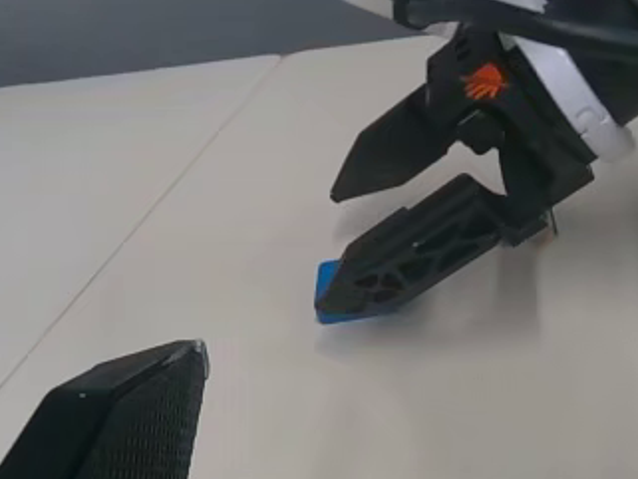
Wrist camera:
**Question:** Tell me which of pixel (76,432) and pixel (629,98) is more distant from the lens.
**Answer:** pixel (629,98)

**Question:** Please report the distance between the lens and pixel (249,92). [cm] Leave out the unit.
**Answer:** 57.8

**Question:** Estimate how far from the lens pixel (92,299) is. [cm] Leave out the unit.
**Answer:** 38.2

